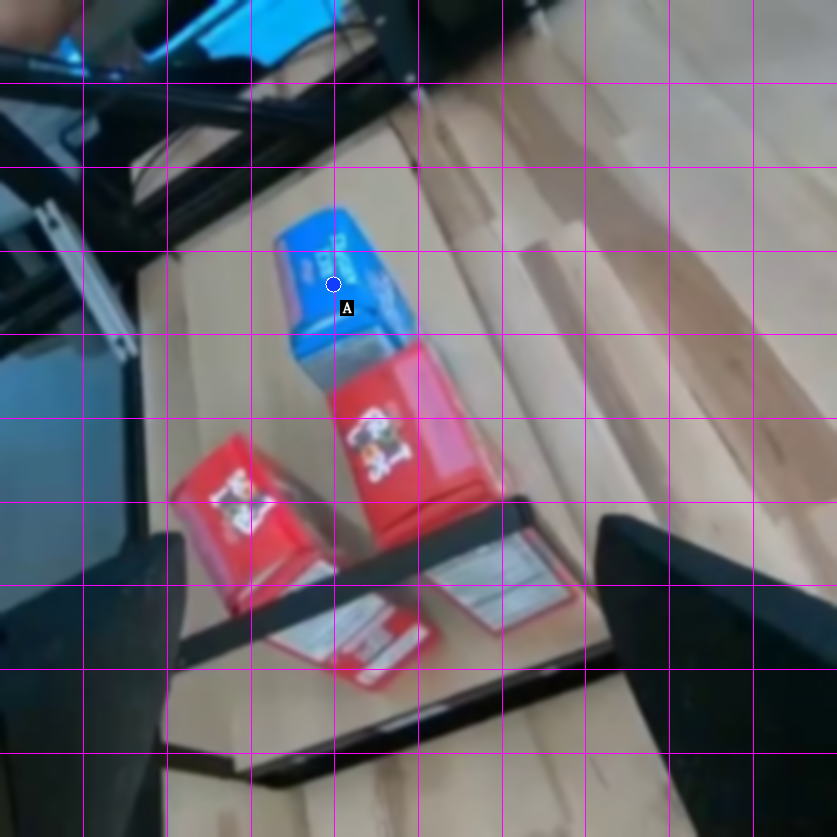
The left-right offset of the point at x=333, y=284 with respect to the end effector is 0.4 centimetres to the left.
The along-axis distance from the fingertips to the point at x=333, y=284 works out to 21.7 centimetres.
